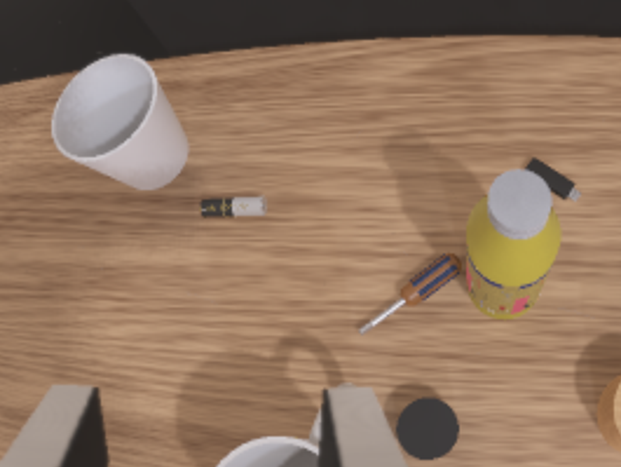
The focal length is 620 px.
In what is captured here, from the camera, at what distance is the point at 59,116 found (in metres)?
0.45

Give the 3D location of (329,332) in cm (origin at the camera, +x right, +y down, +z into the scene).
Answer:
(1.3, 6.7, 42.3)

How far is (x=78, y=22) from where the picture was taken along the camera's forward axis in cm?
155.8

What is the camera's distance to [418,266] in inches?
16.68

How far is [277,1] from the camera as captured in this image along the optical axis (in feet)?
2.91

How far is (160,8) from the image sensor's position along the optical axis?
91.6 cm

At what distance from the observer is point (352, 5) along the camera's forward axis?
2.899 feet

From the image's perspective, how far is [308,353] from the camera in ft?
1.38

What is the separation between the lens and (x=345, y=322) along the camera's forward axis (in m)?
0.42

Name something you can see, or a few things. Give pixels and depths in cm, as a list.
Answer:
- bottle [512,245]: 29.0 cm
- plug [554,179]: 41.3 cm
- cap [427,428]: 36.2 cm
- screwdriver [420,287]: 40.2 cm
- battery [233,207]: 45.9 cm
